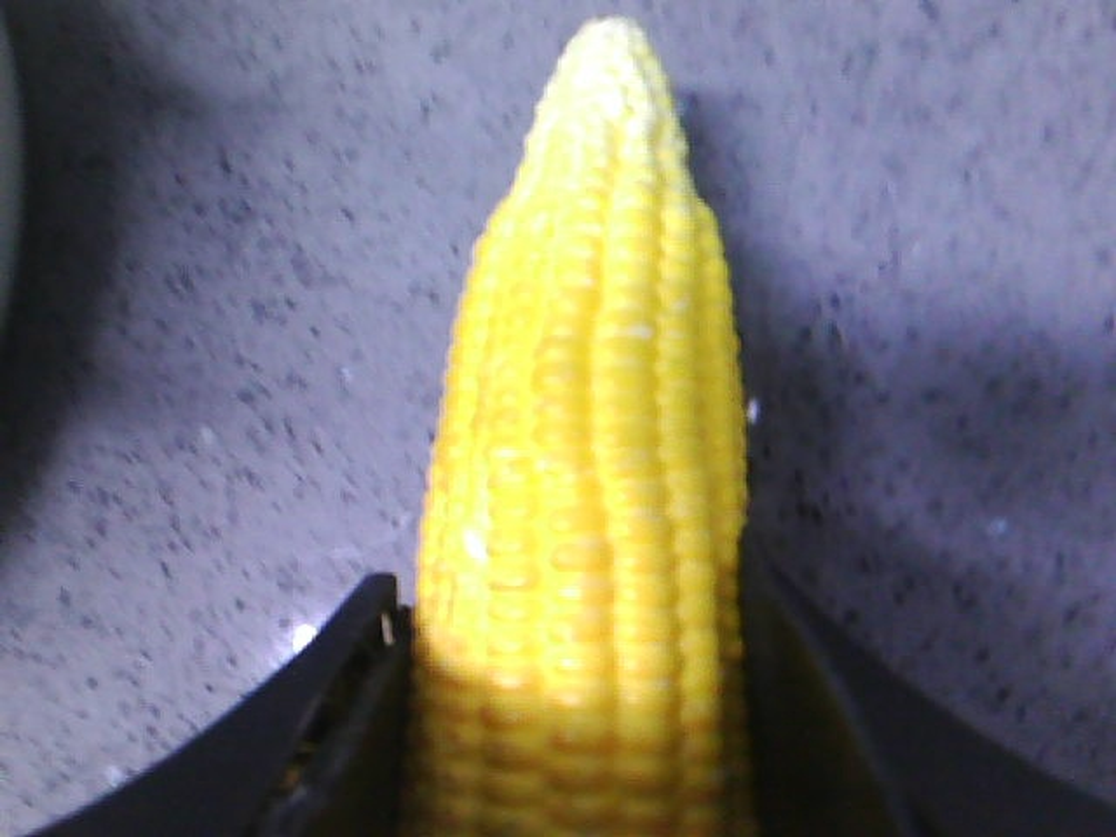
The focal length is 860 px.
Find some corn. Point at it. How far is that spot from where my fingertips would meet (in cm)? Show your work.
Where the fingertips would meet: at (575, 634), depth ≈ 11.7 cm
Corn: at (593, 471), depth ≈ 9.9 cm
Ahead = object depth − fingertip depth = 9.9 − 11.7 = -1.8 cm
Right of the fingertips ≈ 0.2 cm
Down from the fingertips ≈ -2.3 cm
Straight-line distance = √(ahead² + right² + down²) = √((-1.8)² + 0.2² + (-2.3)²) = 2.9 cm
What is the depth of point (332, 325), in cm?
17.6
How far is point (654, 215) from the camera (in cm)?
11.6
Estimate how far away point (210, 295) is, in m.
0.184
